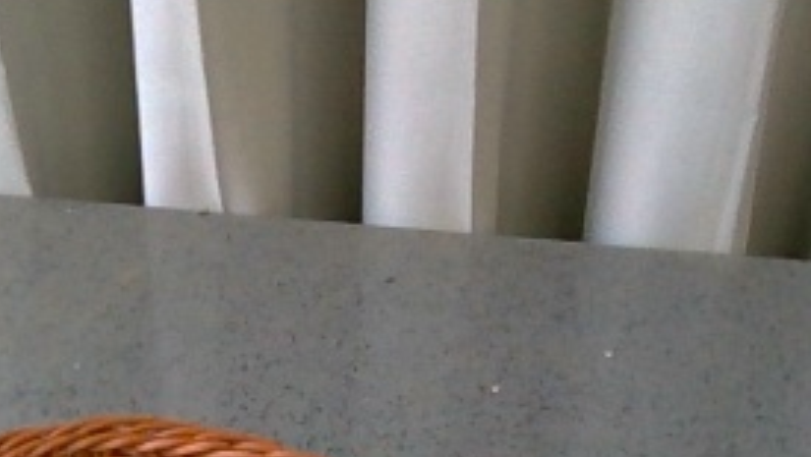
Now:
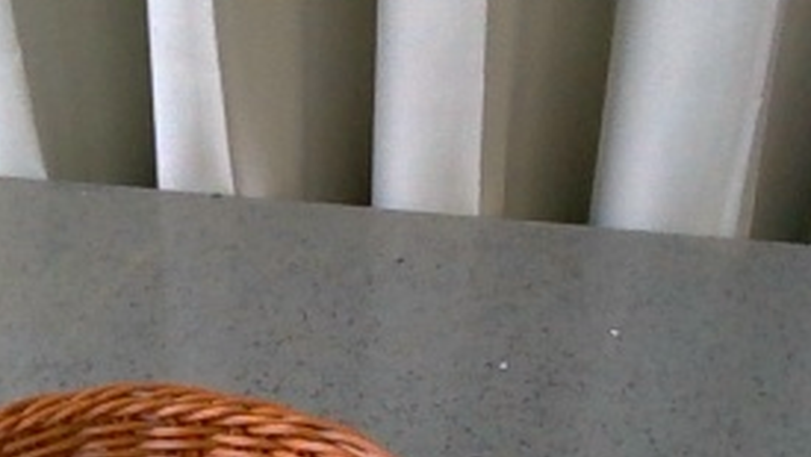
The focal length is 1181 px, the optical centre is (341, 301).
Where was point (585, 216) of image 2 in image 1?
[579, 232]
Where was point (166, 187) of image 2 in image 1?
[153, 204]
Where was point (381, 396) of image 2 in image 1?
[371, 421]
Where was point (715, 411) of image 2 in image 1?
[711, 435]
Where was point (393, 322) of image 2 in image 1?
[383, 344]
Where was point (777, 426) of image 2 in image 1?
[774, 450]
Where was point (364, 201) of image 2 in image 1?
[354, 218]
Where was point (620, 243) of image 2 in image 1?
[615, 260]
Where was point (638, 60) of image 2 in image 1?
[631, 74]
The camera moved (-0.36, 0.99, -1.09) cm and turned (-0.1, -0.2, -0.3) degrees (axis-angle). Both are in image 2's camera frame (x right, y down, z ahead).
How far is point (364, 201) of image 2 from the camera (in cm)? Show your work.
Same point in image 1: (354, 218)
Lens distortion: small
With the camera's turn undone = (354, 218) rotated by (0.1, 0.2, 0.3) degrees = (359, 216)
Parallax in y = 216 - 201 = 15 px
Pixels from centre = 216 - 301 = -85 px
Depth = (focal length * move down - pixels from centre * move ahead) / parallax = (1181 * 0.99 - (-85) * (-1.09)) / 15 = (1169.19 - 92.65) / 15 = 1076.54 / 15 = 71.8 cm
